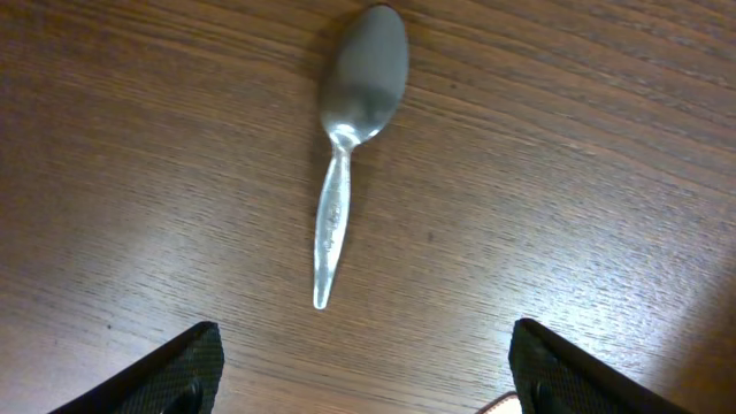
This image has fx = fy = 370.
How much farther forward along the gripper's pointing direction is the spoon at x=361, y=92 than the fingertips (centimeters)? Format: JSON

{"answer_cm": 5.2}

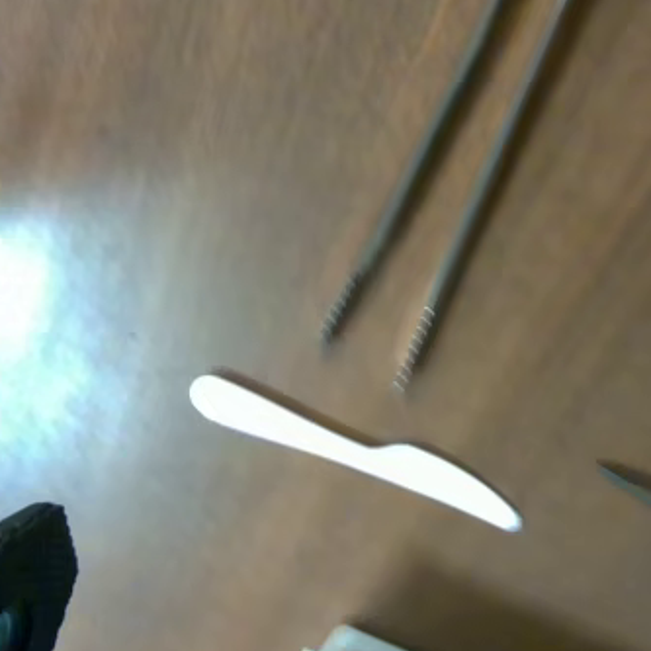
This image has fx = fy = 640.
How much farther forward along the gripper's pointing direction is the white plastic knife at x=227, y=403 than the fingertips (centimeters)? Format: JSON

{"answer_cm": 19.3}

